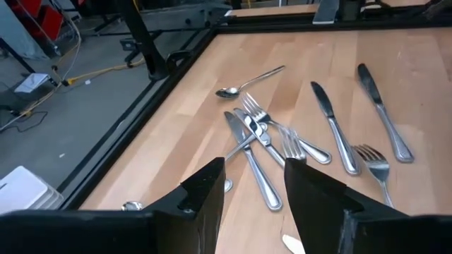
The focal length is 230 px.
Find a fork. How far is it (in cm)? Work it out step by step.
Pixel: (377, 164)
Opposite edges: (374, 176), (389, 167)
Size in the image = √((389 − 374)² + (176 − 167)²) = 17 px
Real size ≈ 2.2 cm
Distance = focal length × real size / size in the image = 230 × 2.2 / 17 = 29.8 cm
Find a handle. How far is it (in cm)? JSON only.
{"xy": [404, 155], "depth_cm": 30.5}
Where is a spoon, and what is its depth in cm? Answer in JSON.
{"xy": [229, 92], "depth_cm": 47.1}
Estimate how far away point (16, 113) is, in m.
2.427
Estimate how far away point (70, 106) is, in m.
2.331
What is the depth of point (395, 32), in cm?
50.3
